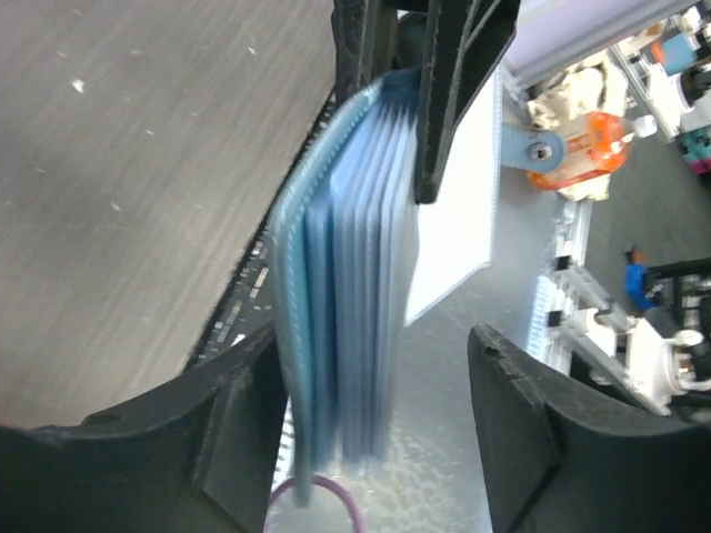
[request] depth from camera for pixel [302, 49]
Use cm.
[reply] 57.6cm.
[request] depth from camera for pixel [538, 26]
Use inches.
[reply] 30.7in.
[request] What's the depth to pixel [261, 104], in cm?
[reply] 52.7cm.
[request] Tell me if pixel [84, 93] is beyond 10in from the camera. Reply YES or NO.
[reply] YES.
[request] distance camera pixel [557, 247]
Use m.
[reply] 0.864m.
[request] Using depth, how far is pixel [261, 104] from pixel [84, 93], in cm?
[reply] 17.0cm.
